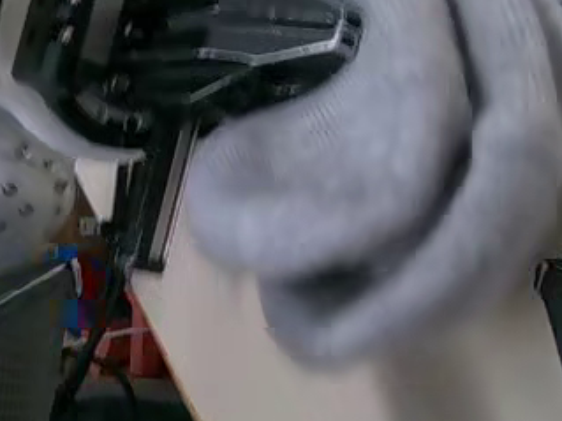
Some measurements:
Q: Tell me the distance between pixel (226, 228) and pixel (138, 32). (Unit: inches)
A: 3.2
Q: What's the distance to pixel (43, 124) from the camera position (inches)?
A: 7.2
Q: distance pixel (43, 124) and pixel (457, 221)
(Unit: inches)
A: 5.1
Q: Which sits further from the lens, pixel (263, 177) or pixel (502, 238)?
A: pixel (263, 177)
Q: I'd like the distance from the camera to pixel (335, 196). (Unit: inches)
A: 3.9
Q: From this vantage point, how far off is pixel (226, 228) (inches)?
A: 4.4
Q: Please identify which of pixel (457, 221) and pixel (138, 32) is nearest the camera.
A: pixel (457, 221)
